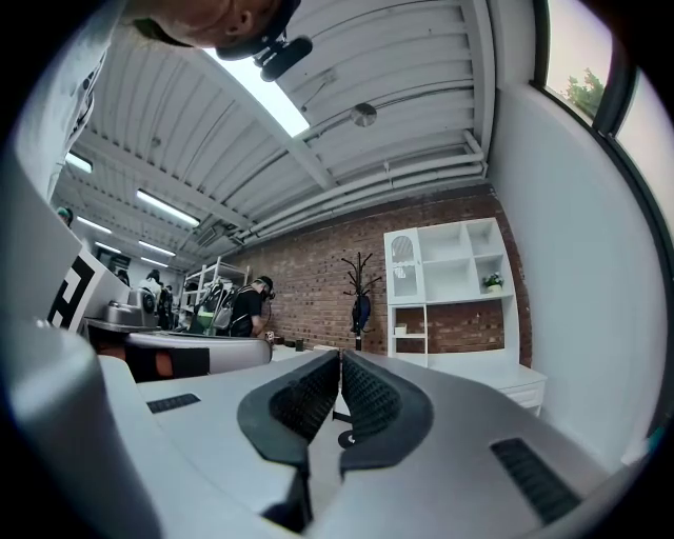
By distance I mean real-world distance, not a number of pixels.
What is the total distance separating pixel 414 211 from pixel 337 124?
1.299 metres

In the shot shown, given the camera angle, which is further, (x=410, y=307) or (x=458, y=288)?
(x=410, y=307)

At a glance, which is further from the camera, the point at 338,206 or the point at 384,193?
the point at 338,206

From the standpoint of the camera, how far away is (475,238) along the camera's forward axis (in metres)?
1.253

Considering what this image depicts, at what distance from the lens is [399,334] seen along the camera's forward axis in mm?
1239

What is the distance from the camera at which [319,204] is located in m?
2.110

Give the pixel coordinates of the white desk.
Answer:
[507,378]

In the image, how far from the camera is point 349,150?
64.59 inches

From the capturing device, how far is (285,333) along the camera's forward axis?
7.084 ft

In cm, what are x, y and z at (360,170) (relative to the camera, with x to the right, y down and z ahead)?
(28.6, -132.9, 191.8)

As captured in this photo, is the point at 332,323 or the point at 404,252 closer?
the point at 404,252

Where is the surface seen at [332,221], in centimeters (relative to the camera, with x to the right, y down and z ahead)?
(-10.3, -71.4, 231.0)

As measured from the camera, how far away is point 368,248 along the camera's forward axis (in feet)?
6.213

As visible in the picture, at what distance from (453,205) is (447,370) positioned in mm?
1657

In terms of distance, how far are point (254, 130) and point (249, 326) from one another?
7.120ft

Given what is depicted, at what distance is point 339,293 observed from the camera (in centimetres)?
191.9

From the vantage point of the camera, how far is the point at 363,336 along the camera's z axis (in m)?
1.624

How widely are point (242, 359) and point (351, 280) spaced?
1801mm
